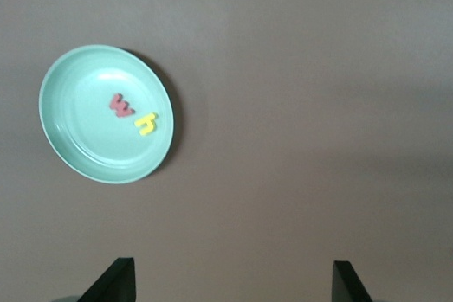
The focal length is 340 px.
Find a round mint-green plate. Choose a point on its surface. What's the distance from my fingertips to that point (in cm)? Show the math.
Where the fingertips would meet: pixel (234, 276), depth ≈ 16.4 cm
Round mint-green plate: pixel (100, 144), depth ≈ 51.2 cm
Ahead = object depth - fingertip depth = 51.2 - 16.4 = 34.8 cm
Right of the fingertips ≈ -22.8 cm
Down from the fingertips ≈ -7.1 cm
Total distance = sqrt(ahead^2 + right^2 + down^2) = sqrt(34.8^2 + (-22.8)^2 + (-7.1)^2) = 42.2 cm
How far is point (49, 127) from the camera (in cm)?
49.2
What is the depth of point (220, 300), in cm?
58.0
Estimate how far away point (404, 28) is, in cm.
43.6
